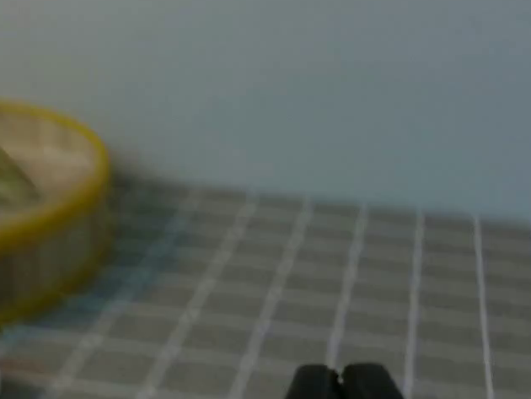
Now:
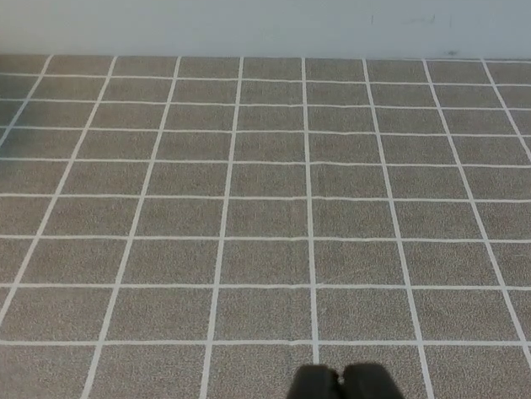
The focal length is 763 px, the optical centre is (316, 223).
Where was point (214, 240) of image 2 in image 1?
hidden
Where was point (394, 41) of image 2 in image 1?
[507, 203]
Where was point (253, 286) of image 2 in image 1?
out of view
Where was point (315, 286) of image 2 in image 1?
out of view
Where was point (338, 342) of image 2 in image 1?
out of view
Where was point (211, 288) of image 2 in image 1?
out of view
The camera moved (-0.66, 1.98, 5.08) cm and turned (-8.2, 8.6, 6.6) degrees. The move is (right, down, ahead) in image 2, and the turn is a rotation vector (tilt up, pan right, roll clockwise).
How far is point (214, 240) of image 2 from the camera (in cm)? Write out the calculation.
In image 1: hidden, so can't triangulate
Estimated depth ≈ 40.5 cm
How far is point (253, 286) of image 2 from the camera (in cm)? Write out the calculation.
In image 1: out of view, so can't triangulate
Estimated depth ≈ 37.5 cm
